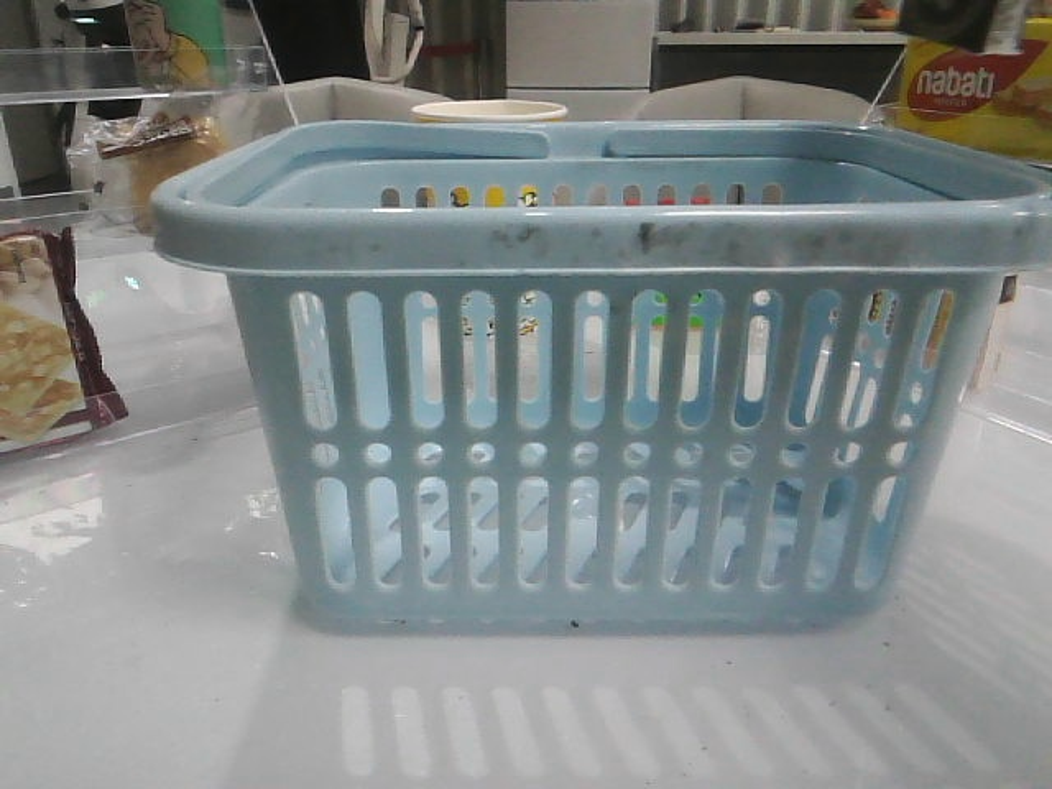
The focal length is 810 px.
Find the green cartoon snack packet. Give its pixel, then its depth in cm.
(176, 45), 58.7 cm
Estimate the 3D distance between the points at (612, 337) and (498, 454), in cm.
6.1
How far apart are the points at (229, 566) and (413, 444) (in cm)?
15.1
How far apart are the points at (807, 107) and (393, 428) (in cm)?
102.1
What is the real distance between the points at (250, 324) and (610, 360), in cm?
12.5
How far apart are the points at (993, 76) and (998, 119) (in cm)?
3.0
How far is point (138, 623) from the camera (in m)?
0.347
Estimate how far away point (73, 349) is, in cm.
48.0
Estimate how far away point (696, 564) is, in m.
0.319
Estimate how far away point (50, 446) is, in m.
0.482
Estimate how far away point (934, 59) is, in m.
0.611
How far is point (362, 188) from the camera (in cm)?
44.2
